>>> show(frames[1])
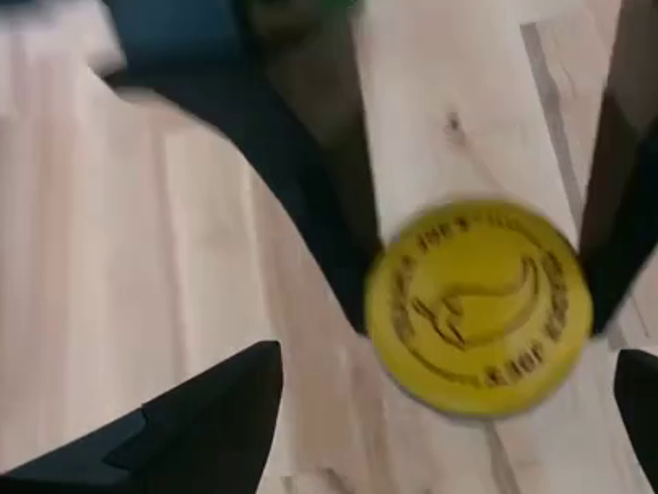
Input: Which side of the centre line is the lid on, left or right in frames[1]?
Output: Right.
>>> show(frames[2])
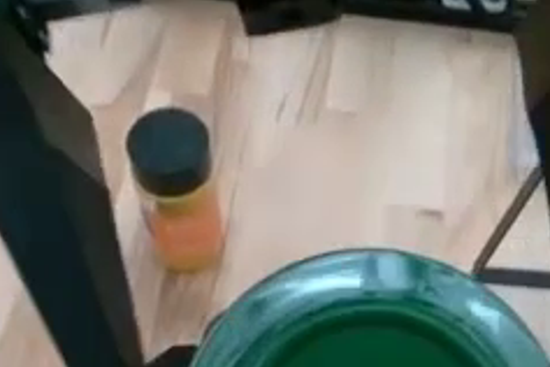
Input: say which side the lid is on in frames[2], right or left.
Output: Left.
